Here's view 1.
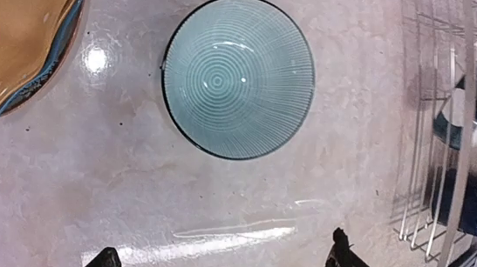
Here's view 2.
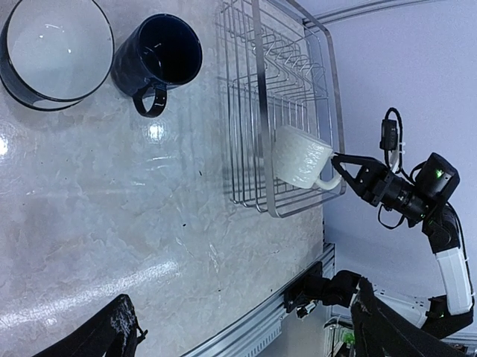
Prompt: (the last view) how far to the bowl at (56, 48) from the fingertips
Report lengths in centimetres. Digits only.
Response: 32.6

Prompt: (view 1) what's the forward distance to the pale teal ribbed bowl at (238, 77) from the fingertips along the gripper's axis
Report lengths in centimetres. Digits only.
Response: 18.6

